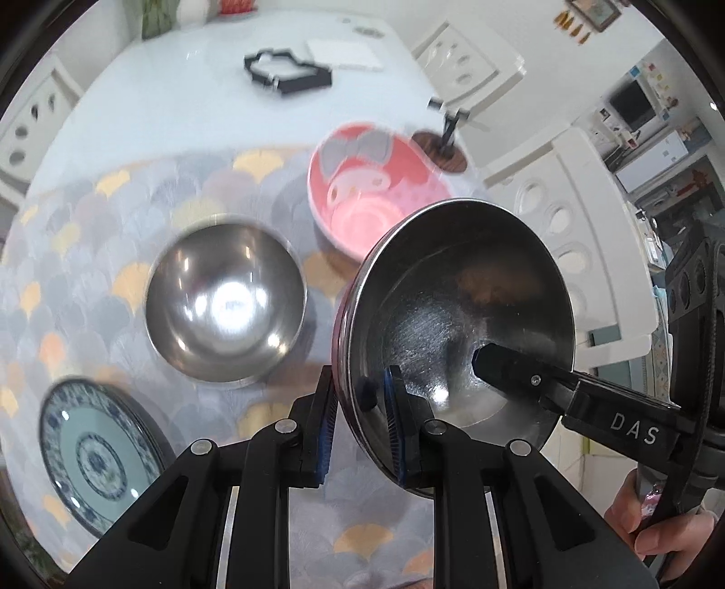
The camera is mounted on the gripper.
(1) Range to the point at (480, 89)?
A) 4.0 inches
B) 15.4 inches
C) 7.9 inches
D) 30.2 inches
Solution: B
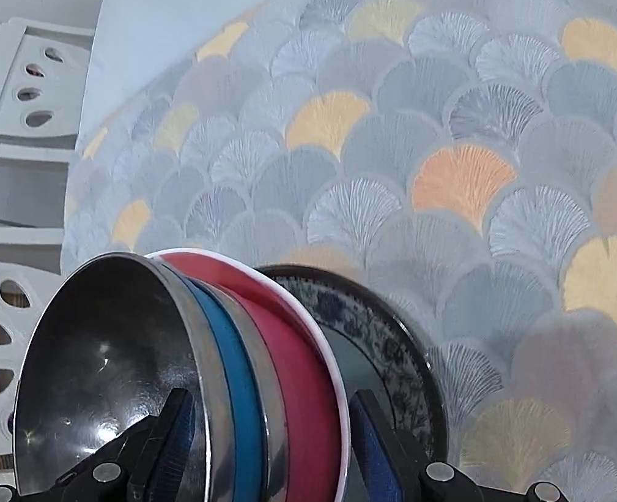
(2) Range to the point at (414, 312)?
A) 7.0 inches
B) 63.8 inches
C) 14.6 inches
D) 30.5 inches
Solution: A
